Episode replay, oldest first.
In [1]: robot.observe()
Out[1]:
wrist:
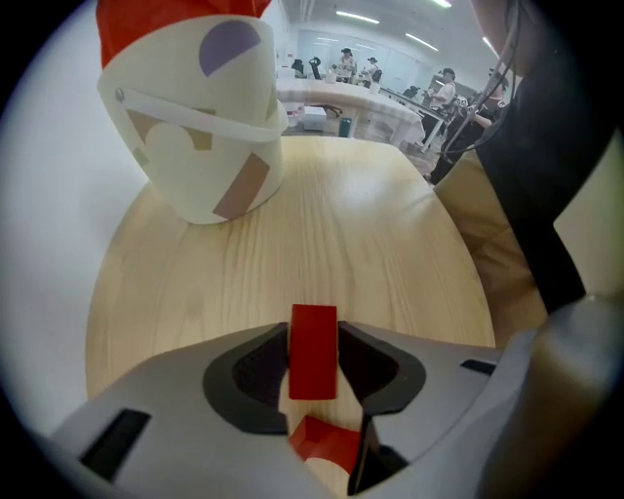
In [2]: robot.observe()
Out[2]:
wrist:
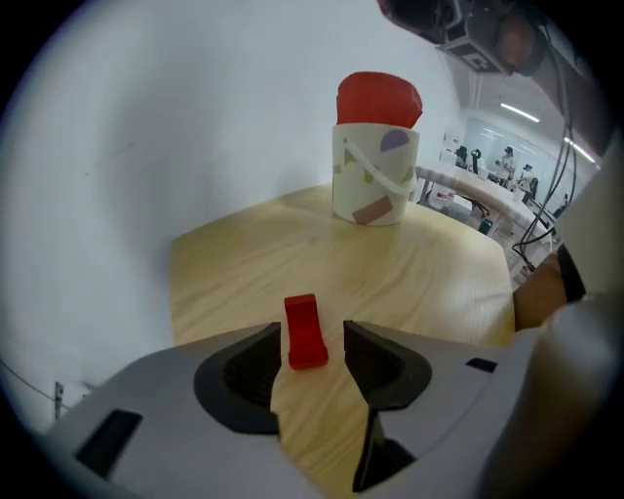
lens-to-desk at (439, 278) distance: 174 millimetres
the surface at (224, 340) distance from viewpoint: 60 millimetres
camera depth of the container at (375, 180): 238 millimetres
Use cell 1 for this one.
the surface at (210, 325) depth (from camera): 114 millimetres
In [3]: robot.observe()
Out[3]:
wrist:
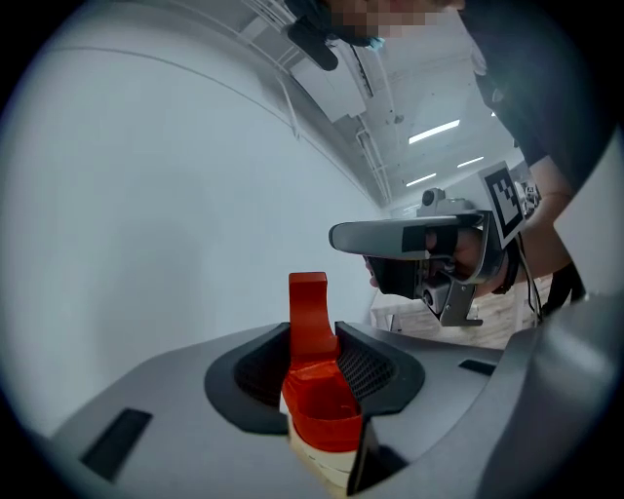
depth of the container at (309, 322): 105 millimetres
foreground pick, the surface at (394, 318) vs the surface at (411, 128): The surface at (394, 318)
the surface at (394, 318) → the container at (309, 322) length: 2346 millimetres
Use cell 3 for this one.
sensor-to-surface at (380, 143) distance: 2747 millimetres
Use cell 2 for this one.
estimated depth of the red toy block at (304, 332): 122 millimetres
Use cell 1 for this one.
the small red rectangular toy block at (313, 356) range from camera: 82 millimetres
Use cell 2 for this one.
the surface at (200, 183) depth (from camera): 300 millimetres
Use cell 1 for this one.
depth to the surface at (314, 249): 155 millimetres
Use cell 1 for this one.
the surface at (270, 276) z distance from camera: 140 millimetres
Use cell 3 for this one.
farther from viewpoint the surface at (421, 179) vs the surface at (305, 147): The surface at (421, 179)
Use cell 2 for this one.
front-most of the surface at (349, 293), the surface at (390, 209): The surface at (349, 293)
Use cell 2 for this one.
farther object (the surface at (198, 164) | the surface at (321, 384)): The surface at (198, 164)
